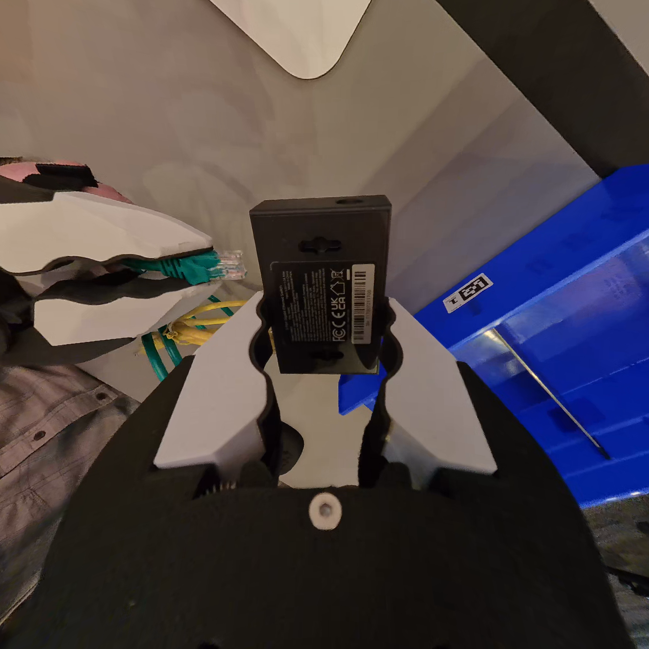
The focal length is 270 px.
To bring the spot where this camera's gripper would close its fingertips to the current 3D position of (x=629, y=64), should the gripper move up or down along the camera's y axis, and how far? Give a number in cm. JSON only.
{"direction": "up", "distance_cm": 15.4}

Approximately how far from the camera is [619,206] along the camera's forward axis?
0.167 meters

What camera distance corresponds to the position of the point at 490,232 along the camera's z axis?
0.238m

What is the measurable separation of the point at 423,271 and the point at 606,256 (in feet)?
0.438

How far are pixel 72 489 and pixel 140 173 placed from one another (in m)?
0.438

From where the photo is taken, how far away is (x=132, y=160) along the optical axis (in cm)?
26.0

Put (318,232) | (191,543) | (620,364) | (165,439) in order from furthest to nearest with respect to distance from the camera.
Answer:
1. (620,364)
2. (318,232)
3. (165,439)
4. (191,543)

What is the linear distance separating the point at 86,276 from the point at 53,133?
0.234 metres

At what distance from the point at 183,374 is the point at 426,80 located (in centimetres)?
25.2

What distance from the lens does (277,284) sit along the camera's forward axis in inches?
4.59

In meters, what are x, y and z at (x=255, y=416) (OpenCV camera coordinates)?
(-0.018, 0.024, 0.071)

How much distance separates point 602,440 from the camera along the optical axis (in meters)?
0.256

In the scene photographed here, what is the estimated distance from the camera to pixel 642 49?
17.2 cm

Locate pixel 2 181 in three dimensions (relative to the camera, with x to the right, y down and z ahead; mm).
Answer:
(-117, -52, 99)

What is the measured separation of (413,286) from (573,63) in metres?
0.181

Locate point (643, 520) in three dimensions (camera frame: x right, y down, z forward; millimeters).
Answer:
(1709, 1048, 1459)

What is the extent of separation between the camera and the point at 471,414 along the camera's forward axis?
73 millimetres

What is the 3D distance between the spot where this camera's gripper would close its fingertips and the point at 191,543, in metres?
0.121

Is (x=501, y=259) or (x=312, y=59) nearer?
(x=312, y=59)

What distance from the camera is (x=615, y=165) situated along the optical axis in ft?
0.664

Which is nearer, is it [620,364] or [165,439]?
[165,439]

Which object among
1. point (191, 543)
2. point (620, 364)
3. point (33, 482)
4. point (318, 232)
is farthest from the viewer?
point (33, 482)

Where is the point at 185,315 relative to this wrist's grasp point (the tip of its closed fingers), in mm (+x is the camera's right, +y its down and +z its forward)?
(-93, 9, 28)

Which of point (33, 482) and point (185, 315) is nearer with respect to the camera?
point (185, 315)

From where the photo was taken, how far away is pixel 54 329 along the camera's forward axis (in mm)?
132

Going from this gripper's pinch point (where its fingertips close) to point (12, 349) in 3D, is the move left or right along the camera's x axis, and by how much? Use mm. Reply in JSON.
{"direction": "left", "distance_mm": 158}

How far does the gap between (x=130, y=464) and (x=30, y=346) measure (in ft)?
0.430
